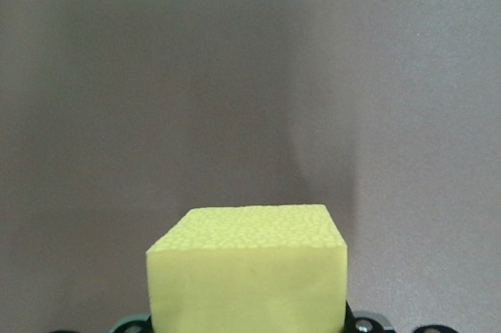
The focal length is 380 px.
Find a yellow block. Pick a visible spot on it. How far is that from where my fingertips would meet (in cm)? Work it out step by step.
Where the fingertips would meet: at (257, 289), depth ≈ 16.4 cm
Yellow block: at (248, 281), depth ≈ 10.6 cm
Ahead = object depth - fingertip depth = 10.6 - 16.4 = -5.8 cm
Right of the fingertips ≈ 0.1 cm
Down from the fingertips ≈ -2.3 cm
Total distance = √(ahead² + right² + down²) = √((-5.8)² + 0.1² + (-2.3)²) = 6.2 cm
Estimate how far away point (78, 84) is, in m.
0.210
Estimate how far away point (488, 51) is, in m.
0.191
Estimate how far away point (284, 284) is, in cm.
10.6
